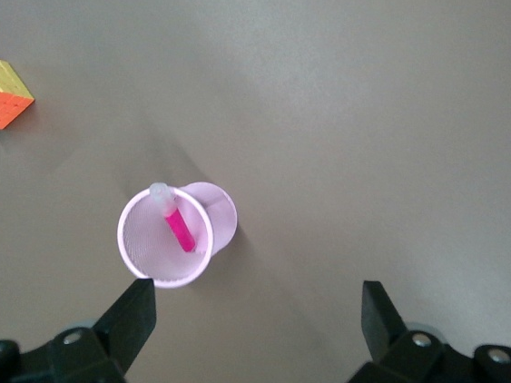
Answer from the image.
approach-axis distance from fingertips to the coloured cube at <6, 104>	0.247 m.
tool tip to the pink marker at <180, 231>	0.207 m.
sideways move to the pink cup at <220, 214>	Left: 0.051 m.
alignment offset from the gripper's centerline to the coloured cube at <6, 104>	Left: 0.306 m, up: 0.115 m.
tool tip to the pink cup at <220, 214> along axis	0.189 m.
